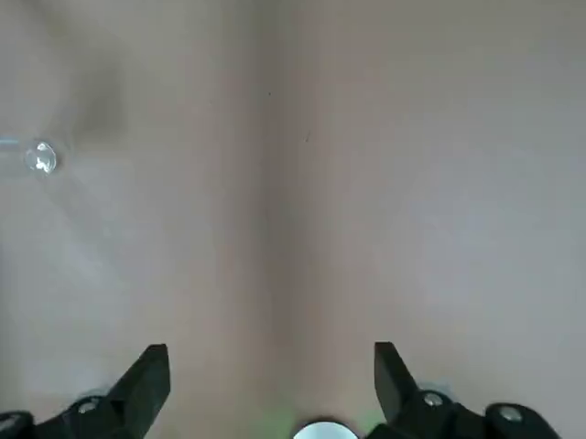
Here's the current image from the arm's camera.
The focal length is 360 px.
From where the picture was taken, point (294, 303) is about 26.2 in away.
The depth at point (448, 57) is 23.0 in.
As the crow flies, point (294, 303) to point (410, 139) is 14.2 in.
In camera coordinates, point (557, 328) has a depth of 26.2 in.
From where the picture was taken, point (216, 119) is about 23.9 in away.
In this image, the depth of point (410, 139) is roughly 24.0 in.
